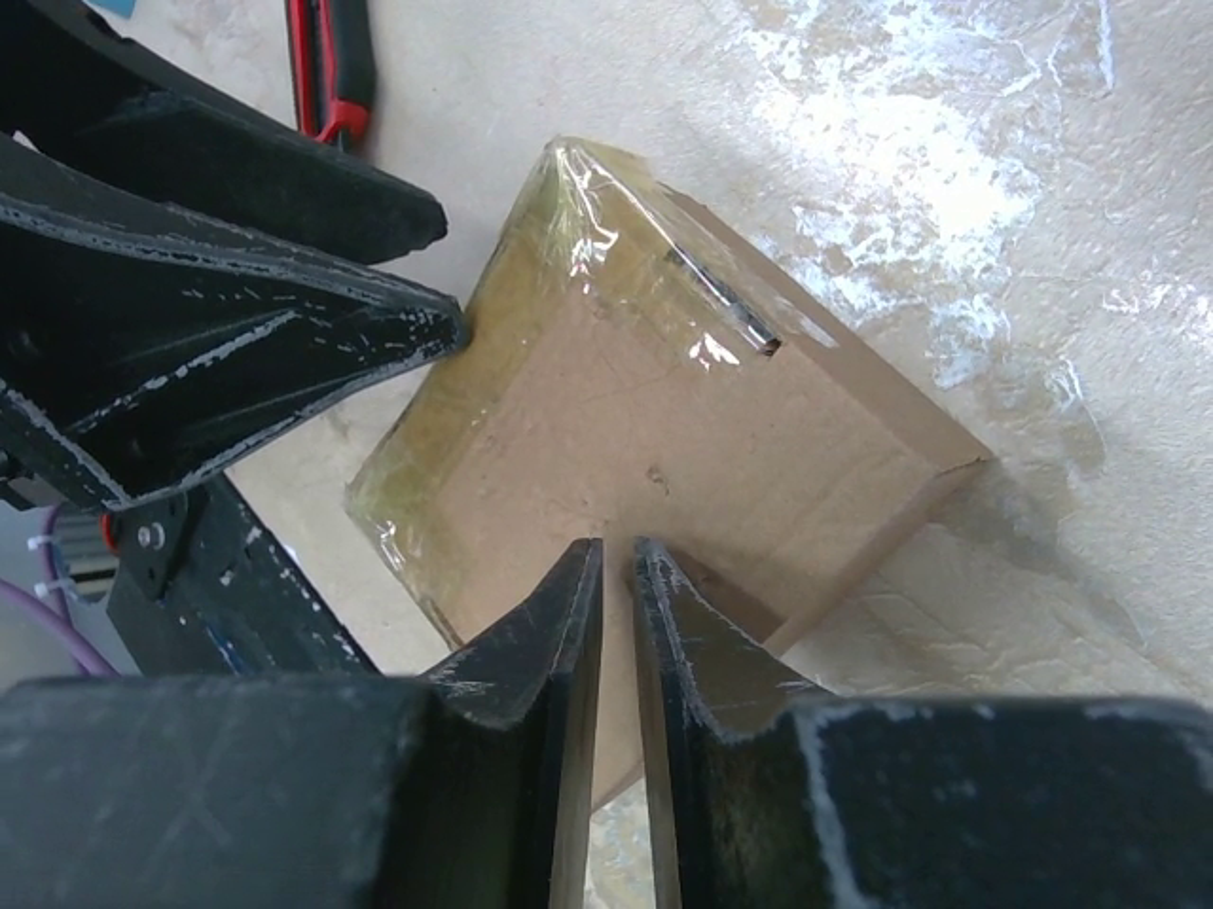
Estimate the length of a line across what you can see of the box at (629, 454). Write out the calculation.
Actual size: about 10.3 cm
Edge pixels: (476, 292), (799, 636)
Apparent size = sqrt((799 - 476)^2 + (636 - 292)^2) = 472 px
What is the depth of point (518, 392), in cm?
16.7
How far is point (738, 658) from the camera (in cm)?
9.1
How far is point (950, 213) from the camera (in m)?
0.171
